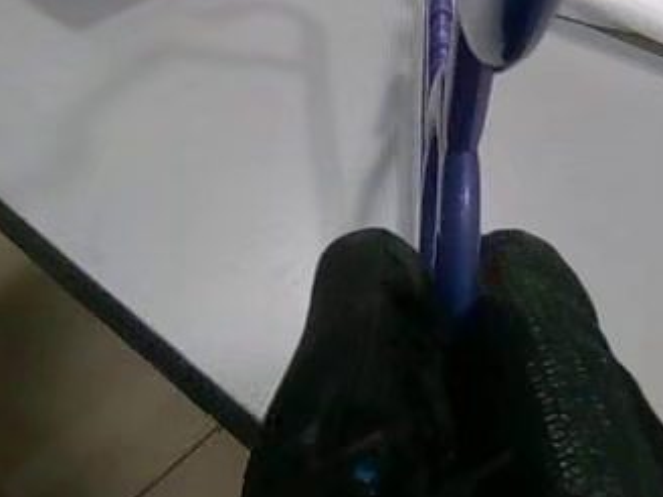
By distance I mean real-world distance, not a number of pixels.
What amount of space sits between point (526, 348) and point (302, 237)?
140 mm

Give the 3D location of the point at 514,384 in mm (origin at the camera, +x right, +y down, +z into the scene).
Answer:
(15, 11, 66)

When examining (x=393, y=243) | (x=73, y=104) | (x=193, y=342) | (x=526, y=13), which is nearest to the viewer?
(x=526, y=13)

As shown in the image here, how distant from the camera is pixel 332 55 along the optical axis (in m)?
0.252

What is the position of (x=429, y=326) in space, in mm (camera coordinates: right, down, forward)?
(9, 7, 78)

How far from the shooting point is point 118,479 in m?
0.905

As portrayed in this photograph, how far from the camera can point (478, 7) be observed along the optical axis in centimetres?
6.2

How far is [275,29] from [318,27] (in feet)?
0.045

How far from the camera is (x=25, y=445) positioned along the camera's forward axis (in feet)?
3.031

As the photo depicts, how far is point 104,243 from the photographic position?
20.0 cm

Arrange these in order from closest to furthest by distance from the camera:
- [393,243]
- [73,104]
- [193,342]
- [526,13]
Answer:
[526,13], [393,243], [193,342], [73,104]

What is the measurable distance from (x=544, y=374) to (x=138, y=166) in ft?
0.554

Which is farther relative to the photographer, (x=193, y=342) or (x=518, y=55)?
(x=193, y=342)

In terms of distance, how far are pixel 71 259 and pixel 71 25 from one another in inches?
3.59

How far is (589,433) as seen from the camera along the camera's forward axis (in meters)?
0.061

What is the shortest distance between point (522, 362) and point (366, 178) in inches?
6.12

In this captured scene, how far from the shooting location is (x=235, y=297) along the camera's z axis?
192 millimetres

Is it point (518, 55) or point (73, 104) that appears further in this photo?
point (73, 104)

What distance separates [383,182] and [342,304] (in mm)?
145

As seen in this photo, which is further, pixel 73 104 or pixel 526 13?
pixel 73 104

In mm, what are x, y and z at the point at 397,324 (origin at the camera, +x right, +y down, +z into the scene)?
(6, 7, 74)

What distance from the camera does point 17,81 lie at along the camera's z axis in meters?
0.233

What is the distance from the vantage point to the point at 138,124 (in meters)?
0.227
